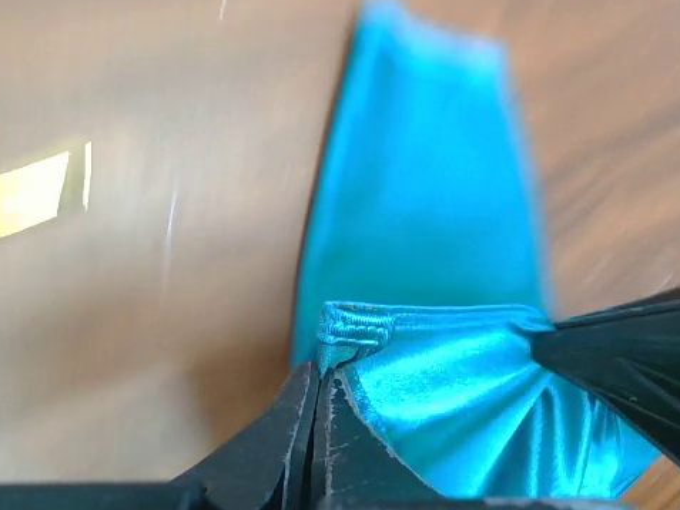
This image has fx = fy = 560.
Query: How far from the camera would you say pixel (297,439) is? In centimeters, please.
Result: 9.2 cm
Query: Depth of pixel (362,472) from the viewer? In centimeters, please.
Result: 7.8 cm
Query: Which is farther away in this picture, pixel (335,422) or pixel (646,335)?
Result: Pixel (646,335)
Query: Relative to the camera, is pixel (46,27) farther off than pixel (596,6)?
Result: No
